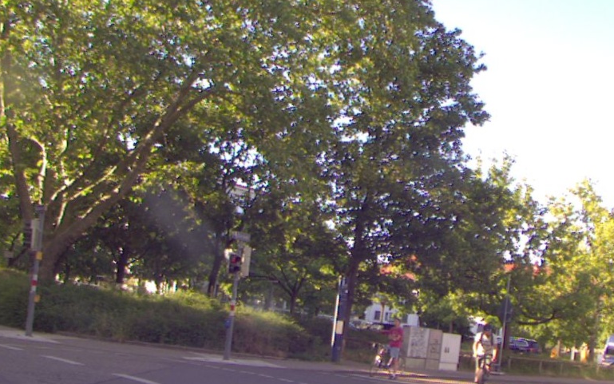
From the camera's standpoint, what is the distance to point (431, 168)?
28.8 meters

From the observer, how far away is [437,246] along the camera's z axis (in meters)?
32.0

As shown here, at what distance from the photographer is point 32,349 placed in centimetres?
1826

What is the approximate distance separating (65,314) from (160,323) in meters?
2.80

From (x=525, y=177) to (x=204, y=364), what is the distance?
21536 mm

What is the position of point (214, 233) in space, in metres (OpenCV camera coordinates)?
(-4.09, 1.81, 35.66)

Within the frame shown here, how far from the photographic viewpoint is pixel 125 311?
81.2 feet

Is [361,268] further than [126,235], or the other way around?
[126,235]

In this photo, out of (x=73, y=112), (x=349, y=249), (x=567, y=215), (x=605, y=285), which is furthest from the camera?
(x=567, y=215)

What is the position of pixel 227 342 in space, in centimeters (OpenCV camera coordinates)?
(-222, 406, 2213)

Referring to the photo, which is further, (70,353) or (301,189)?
(301,189)

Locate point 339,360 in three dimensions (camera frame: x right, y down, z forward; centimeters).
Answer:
(109, 535, 2574)

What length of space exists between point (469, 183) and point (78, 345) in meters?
15.2

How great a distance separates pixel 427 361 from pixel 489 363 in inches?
380

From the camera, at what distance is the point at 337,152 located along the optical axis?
33044 mm

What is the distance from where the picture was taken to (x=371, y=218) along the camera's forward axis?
2885cm

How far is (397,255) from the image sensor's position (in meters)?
32.8

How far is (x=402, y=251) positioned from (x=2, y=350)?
19.1m

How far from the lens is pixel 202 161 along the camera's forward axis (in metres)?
34.6

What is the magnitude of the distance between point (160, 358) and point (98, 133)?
19.3ft

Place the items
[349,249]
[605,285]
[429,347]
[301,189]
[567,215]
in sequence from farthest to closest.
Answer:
1. [567,215]
2. [605,285]
3. [349,249]
4. [429,347]
5. [301,189]

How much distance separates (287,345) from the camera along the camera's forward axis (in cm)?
2520

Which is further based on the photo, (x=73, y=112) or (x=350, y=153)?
(x=350, y=153)
